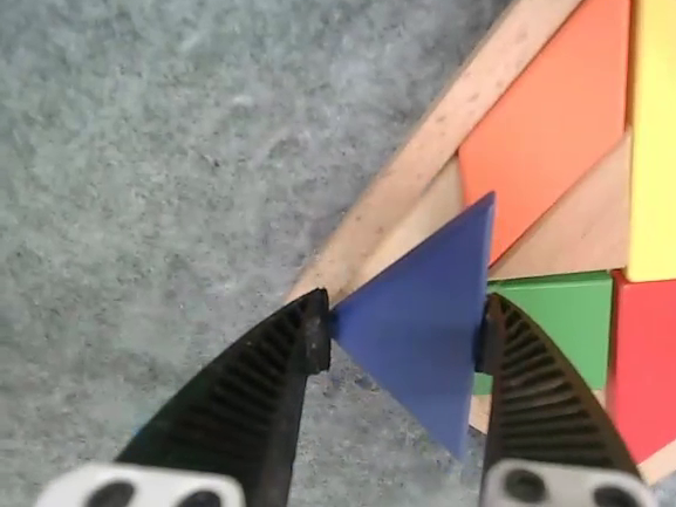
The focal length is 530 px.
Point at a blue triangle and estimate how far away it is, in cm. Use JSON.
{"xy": [422, 326], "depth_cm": 11.7}
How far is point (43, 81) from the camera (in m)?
0.129
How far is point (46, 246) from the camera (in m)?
0.151
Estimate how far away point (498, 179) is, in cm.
12.4
